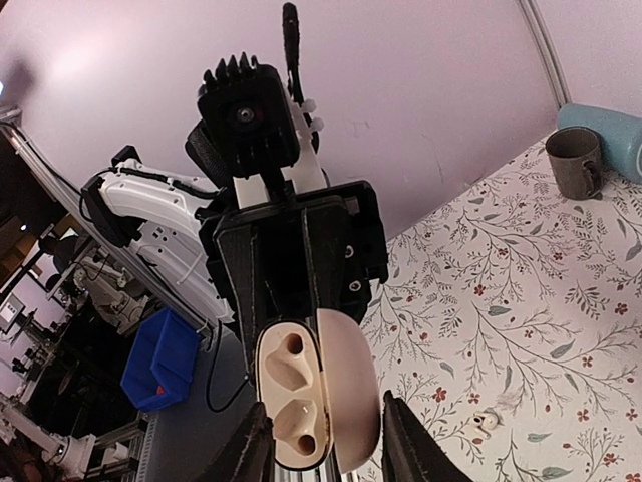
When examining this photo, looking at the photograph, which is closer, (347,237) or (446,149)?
(347,237)

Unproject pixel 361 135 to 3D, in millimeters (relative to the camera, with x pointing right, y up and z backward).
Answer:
(76, 199, -637)

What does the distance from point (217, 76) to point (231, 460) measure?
0.431 ft

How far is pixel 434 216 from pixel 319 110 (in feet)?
0.975

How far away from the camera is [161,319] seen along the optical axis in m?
0.805

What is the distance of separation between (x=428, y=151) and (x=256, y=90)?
603 mm

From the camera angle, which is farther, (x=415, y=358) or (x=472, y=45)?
(x=472, y=45)

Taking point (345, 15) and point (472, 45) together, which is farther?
point (472, 45)

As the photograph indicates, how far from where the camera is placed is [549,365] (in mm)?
312

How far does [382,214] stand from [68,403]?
3065 mm

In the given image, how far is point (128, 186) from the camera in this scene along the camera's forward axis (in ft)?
1.151

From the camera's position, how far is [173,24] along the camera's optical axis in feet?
1.612

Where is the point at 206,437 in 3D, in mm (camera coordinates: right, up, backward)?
(-221, -378, -551)

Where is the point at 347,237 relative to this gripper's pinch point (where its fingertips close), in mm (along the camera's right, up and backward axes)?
(10, 53, -63)

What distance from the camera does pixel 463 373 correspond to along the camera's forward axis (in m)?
0.379

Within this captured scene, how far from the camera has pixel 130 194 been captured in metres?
0.348

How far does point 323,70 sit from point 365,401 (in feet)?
1.947

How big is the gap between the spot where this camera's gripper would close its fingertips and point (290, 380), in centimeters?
1.9

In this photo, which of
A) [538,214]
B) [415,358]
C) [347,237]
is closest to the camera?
[347,237]

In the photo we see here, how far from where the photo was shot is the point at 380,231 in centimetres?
18.7

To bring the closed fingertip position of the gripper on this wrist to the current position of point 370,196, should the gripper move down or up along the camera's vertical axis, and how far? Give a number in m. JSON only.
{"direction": "up", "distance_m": 0.075}

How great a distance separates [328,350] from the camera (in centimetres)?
9.7

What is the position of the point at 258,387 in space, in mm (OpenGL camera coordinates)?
(-21, -49, -106)

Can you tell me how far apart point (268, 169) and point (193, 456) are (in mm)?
619

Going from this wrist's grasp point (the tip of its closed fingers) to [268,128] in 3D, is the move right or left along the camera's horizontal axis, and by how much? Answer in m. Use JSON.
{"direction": "left", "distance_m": 0.024}

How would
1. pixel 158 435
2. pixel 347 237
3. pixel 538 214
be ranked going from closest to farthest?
pixel 347 237
pixel 538 214
pixel 158 435

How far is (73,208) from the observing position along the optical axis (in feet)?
1.998
